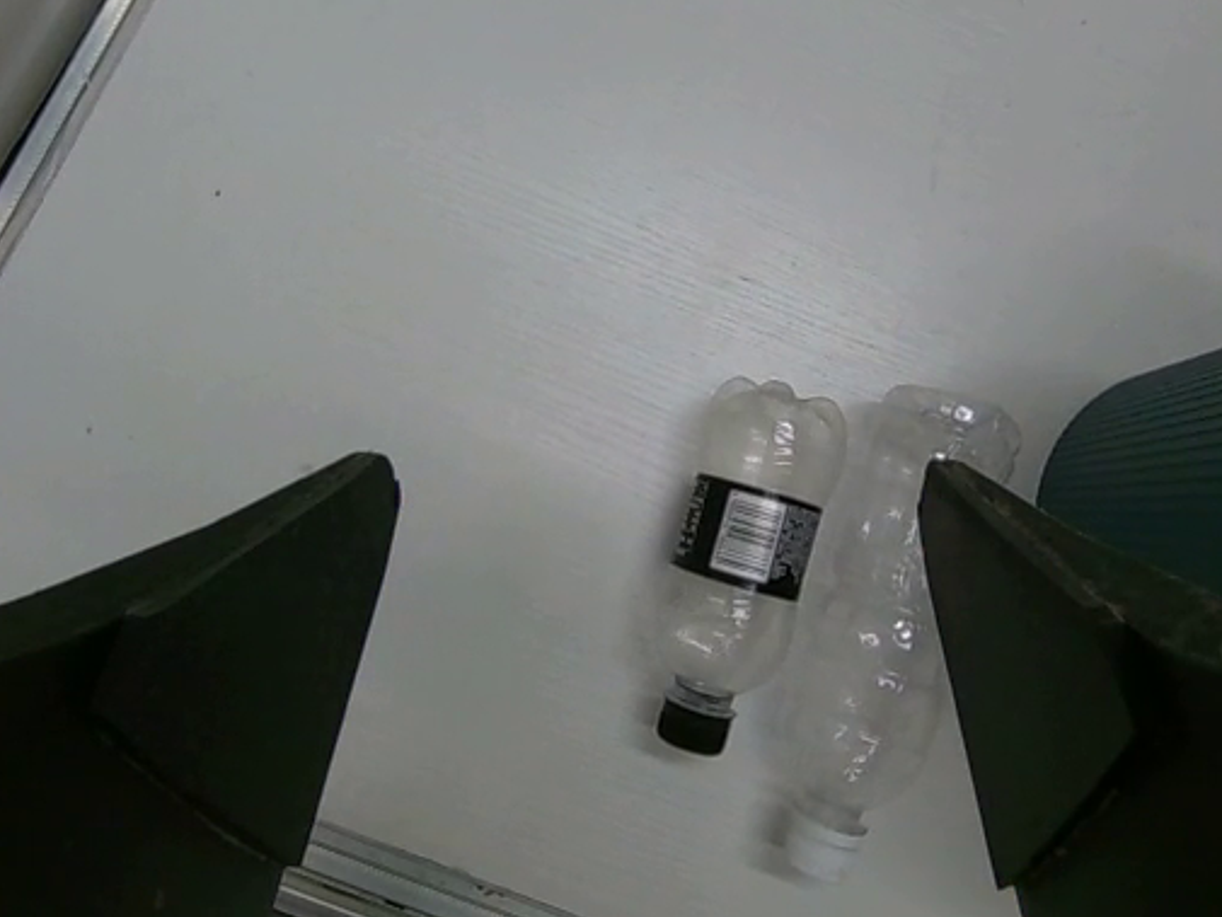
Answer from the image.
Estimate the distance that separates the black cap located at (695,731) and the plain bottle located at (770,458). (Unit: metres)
Somewhere around 0.116m.

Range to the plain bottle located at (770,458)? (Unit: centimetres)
Roughly 39.0cm.

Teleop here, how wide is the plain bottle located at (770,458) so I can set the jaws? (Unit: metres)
I'd put it at 0.052m.

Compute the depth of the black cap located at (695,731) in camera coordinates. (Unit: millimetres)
Depth: 388mm.

